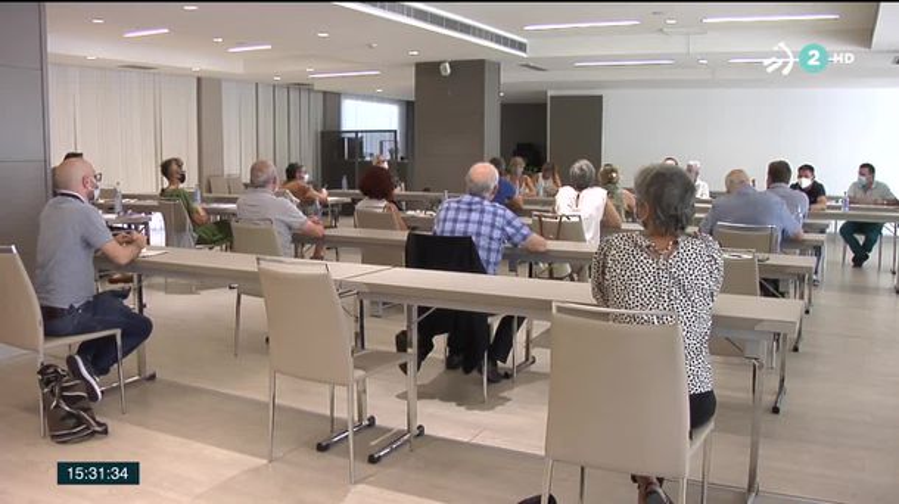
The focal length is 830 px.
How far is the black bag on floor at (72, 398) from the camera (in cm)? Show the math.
Edges: (51, 363), (69, 443)
Physical span ≈ 33.5 cm
Apparent span = √((69 − 51)² + (443 − 363)²) = 82 px
Distance from the camera = focal length × physical span ÷ apparent span = 830 × 33.5 ÷ 82 = 339.1 cm
